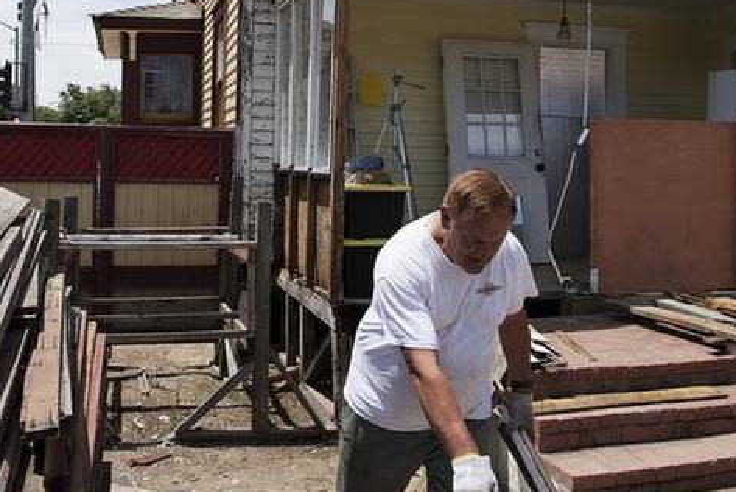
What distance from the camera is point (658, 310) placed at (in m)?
6.77

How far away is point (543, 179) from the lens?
8.91 m

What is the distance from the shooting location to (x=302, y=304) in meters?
7.50

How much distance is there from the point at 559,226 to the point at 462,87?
5.69ft

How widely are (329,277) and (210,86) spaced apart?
6.13 m

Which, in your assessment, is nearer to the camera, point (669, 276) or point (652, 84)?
point (669, 276)

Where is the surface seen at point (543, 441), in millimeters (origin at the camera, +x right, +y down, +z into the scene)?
(966, 1053, 4997)

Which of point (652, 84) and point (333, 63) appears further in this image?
point (652, 84)

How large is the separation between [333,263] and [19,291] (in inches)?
105

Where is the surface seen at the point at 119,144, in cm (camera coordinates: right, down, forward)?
(-267, -111, 932)

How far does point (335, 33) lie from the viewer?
20.2 feet

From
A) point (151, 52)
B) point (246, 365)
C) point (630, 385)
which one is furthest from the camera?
point (151, 52)

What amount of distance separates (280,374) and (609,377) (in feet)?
11.1

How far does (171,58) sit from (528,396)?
34.7ft

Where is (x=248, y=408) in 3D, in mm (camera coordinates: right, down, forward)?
(-1006, 1333, 7556)

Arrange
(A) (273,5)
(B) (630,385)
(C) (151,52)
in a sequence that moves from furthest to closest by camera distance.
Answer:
(C) (151,52), (A) (273,5), (B) (630,385)

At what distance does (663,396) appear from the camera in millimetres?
5438

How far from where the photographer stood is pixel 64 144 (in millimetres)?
9217

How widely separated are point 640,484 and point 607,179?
2.92 m

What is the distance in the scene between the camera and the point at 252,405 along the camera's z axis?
694 centimetres

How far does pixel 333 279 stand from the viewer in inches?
254

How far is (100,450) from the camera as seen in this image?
3.60m

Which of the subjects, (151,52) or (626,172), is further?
(151,52)
